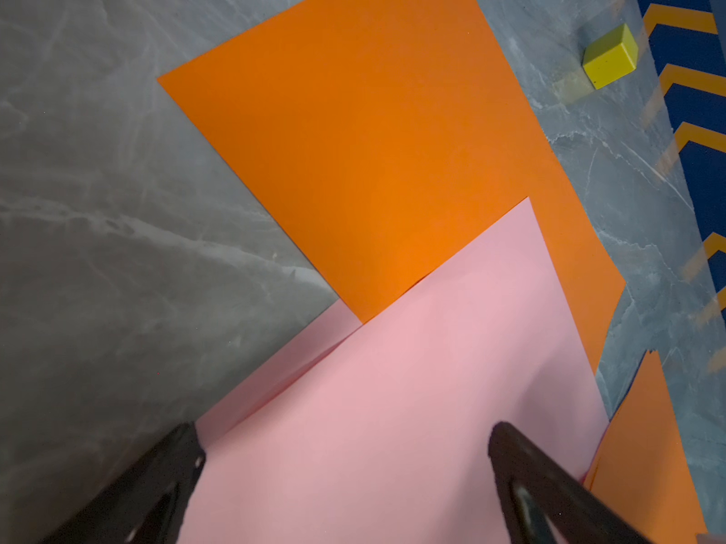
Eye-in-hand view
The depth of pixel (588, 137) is 28.6 centimetres.
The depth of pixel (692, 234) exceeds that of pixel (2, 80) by 35.3 centimetres.
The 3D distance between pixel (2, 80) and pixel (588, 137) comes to 37.4 centimetres.
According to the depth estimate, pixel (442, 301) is 16.3 centimetres from the camera.
